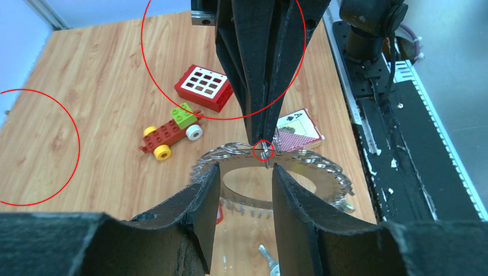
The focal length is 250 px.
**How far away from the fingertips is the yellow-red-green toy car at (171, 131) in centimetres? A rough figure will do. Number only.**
30

